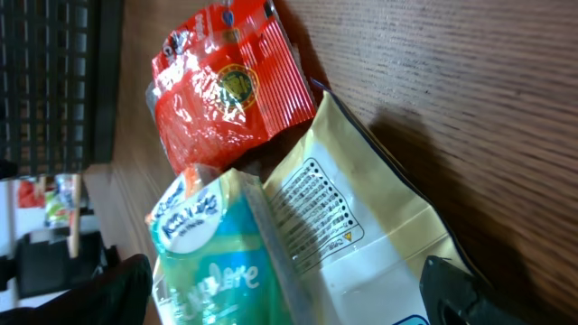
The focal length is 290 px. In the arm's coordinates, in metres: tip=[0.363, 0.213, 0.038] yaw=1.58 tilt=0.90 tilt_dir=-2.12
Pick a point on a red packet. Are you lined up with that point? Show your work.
Red packet: pixel (231, 89)
Going straight down, the gripper lands at: (328, 255)
Error right in the picture ≈ -0.064 m
Error up in the picture ≈ 0.073 m
Picture right, in the arm's axes = (cos(yaw), sin(yaw)) = (cos(1.58), sin(1.58)) = (-0.009, 1.000)
Picture up, in the arm's axes = (-sin(yaw), cos(yaw)) = (-1.000, -0.009)
Move = error right × picture right + error up × picture up = -0.064 × (-0.009, 1.000) + 0.073 × (-1.000, -0.009) = (-0.072, -0.065) m
Target = tip + move = (0.363, 0.213) + (-0.072, -0.065) = (0.291, 0.148) m
Length of the move = √((-0.072)² + (-0.065)²) = 0.097 m
Lined up (within 0.02 m)? 0.097 ≥ 0.02, so no
